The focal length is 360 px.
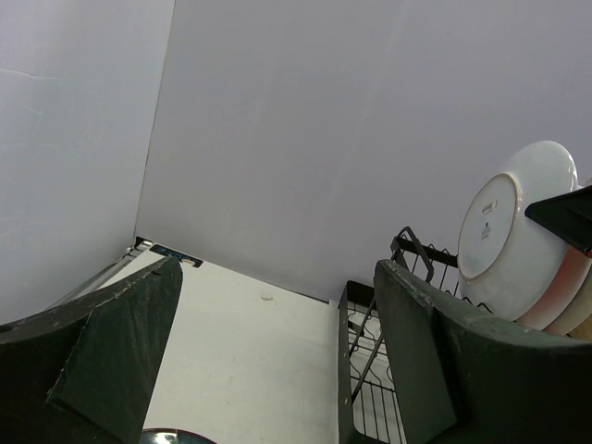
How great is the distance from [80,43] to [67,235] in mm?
283

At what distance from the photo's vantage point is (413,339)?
0.101 m

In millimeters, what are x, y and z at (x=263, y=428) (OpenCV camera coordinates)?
(-33, 260, 461)

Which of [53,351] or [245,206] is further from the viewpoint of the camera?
[245,206]

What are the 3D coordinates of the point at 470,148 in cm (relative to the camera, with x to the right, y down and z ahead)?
(34.2, -14.5, 68.0)

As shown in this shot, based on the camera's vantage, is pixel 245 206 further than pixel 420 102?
Yes

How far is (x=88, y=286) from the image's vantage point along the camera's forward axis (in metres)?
0.634

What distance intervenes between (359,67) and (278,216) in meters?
0.326

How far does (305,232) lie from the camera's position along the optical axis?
0.771 m

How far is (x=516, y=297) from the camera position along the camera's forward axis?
0.370 meters

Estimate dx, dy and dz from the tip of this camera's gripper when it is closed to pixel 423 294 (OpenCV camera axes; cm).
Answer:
(4.2, 0.2, -5.0)

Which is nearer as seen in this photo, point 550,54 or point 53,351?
point 53,351

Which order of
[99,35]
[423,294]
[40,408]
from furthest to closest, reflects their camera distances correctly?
1. [99,35]
2. [423,294]
3. [40,408]

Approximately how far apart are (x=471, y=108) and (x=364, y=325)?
44.8cm

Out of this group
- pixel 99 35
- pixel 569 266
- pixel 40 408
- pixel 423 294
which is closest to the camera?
pixel 40 408

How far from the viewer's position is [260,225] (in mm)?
774

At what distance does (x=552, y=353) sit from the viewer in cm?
4.7

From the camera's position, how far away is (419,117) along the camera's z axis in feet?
2.198

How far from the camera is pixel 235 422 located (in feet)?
1.500

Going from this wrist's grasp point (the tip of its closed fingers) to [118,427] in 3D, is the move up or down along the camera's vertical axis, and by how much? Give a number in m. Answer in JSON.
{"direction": "down", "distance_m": 0.038}

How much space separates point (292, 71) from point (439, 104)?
27.5 cm

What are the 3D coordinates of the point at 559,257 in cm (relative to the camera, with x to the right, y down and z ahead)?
(25.3, 3.0, 33.6)

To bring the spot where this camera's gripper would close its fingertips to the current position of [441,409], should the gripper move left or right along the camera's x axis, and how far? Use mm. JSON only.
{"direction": "right", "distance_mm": 40}

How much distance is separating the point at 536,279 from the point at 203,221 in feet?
1.999

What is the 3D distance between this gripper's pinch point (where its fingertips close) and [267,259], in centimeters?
65.5

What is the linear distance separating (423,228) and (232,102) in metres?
0.456

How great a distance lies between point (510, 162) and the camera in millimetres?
422
